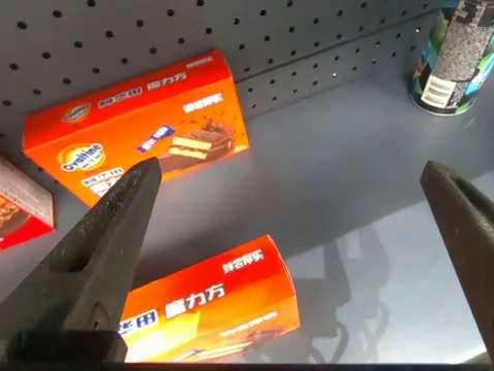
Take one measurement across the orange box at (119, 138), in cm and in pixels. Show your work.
Physical span ≈ 17.1 cm
Endpoints: (41, 166), (236, 99)
Apparent span = √((236 - 41)² + (166 - 99)²) = 206 px
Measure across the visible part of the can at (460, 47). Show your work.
Physical span ≈ 6.4 cm
Endpoints: (431, 32), (493, 65)
Apparent span = √((493 - 431)² + (65 - 32)²) = 70 px
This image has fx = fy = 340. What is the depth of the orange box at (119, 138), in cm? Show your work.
Distance from the camera = focal length × physical span / apparent span = 340 × 17.1 / 206 = 28.2 cm
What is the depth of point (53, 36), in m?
0.242
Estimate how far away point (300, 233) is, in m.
0.302
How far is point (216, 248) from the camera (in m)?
0.302
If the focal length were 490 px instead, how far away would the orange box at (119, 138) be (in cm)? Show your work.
Distance from the camera = focal length × physical span / apparent span = 490 × 17.1 / 206 = 40.7 cm
